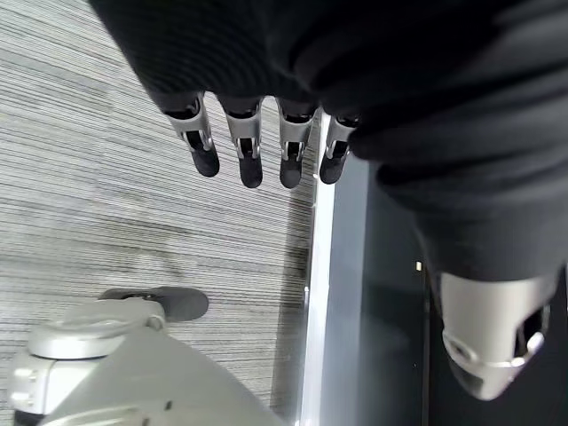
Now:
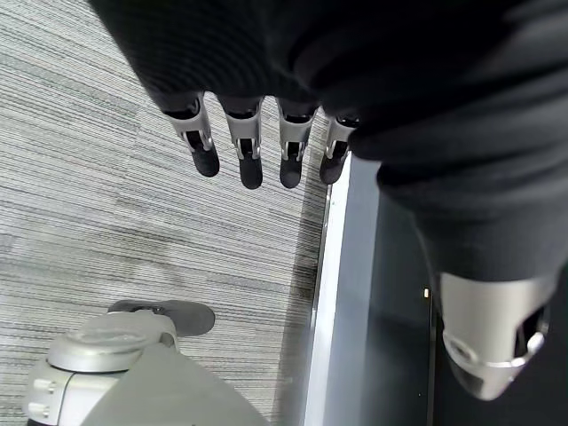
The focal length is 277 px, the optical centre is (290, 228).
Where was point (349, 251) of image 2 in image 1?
[340, 228]
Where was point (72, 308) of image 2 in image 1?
[60, 299]
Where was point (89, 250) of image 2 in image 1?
[71, 240]
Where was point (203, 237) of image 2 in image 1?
[190, 221]
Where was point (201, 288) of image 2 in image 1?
[193, 273]
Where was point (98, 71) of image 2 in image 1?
[62, 49]
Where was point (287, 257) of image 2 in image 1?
[278, 238]
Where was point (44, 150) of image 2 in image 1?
[13, 137]
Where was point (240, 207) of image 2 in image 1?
[226, 188]
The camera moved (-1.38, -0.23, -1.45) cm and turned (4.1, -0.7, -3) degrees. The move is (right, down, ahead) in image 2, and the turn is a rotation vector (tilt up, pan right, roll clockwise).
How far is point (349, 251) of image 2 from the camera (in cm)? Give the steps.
In image 1: (340, 228)
Lens distortion: small
Without the rotation = (340, 228) rotated by (-4.1, 0.7, 3) degrees = (343, 251)
Disparity in x = 343 - 349 = -6 px, too small to triangulate
Depth ≈ 54.9 cm
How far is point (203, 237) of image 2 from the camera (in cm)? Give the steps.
In image 1: (190, 221)
Lens distortion: small
Without the rotation = (190, 221) rotated by (-4.1, 0.7, 3) degrees = (194, 236)
Disparity in x = 194 - 203 = -9 px, too small to triangulate
Depth ≈ 55.2 cm
